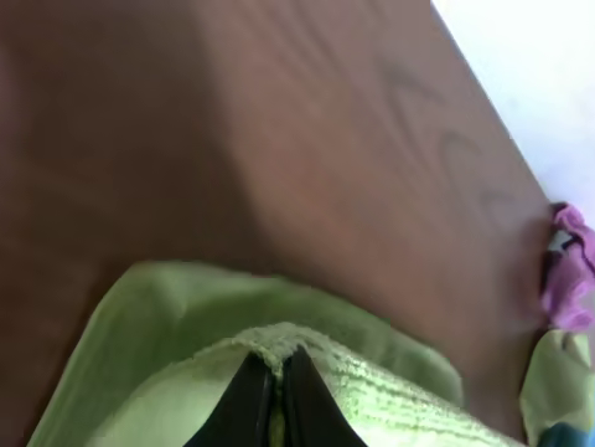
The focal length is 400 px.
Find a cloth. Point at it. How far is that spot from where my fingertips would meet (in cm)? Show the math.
Where the fingertips would meet: at (270, 366), depth ≈ 9.5 cm
Cloth: at (578, 268), depth ≈ 52.2 cm
Ahead = object depth - fingertip depth = 52.2 - 9.5 = 42.7 cm
Right of the fingertips ≈ 39.9 cm
Down from the fingertips ≈ 2.5 cm
Distance = sqrt(ahead^2 + right^2 + down^2) = sqrt(42.7^2 + 39.9^2 + 2.5^2) = 58.5 cm
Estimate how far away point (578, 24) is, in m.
0.344
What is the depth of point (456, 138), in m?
0.360
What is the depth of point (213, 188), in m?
0.175
